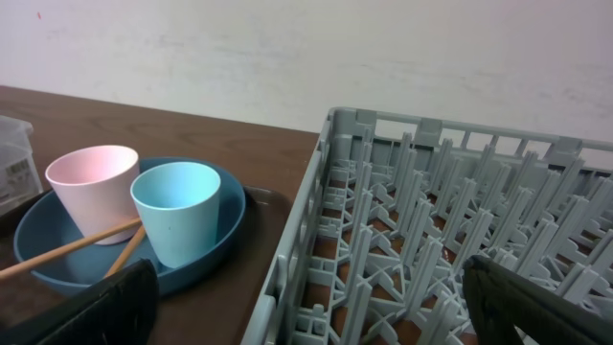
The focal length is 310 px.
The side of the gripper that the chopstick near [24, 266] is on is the left.
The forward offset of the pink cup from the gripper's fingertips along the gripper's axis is 21 cm.
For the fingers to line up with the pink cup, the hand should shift 22 cm left.
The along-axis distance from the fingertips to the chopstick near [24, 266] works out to 10 cm.
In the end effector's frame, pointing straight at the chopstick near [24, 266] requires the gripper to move down.
